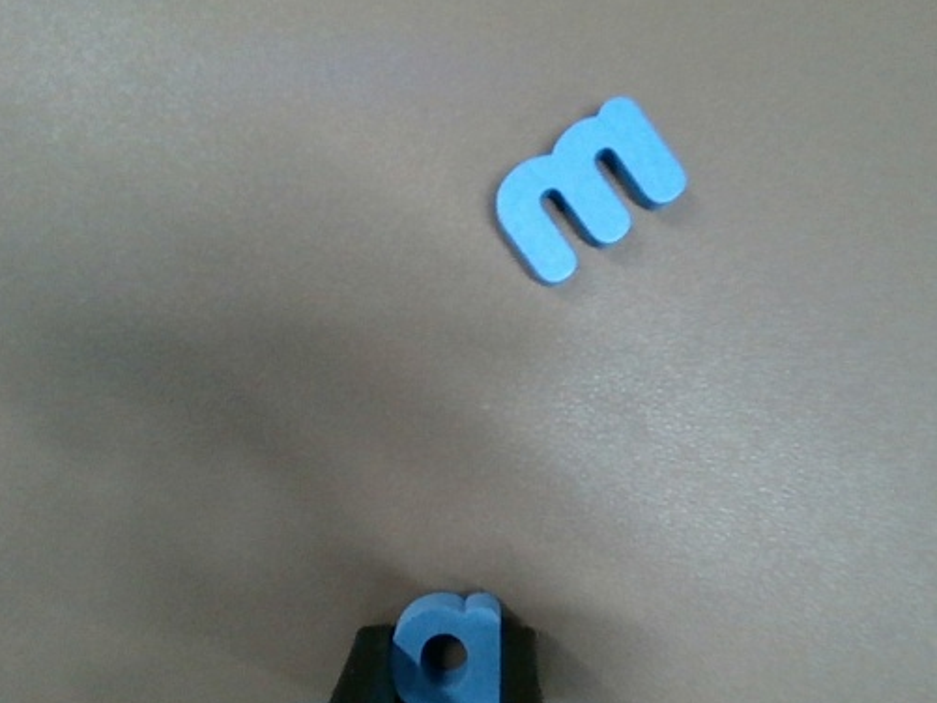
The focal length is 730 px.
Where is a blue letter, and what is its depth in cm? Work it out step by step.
Location: (616, 137)
Edges: (512, 243), (659, 136)
Size in the image = √((659 − 512)² + (243 − 136)²) = 182 px
Actual size ≈ 3.7 cm
Distance from the camera = focal length × actual size ÷ size in the image = 730 × 3.7 ÷ 182 = 14.8 cm
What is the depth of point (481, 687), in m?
0.147
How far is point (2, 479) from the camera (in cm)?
15.2
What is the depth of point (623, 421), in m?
0.156
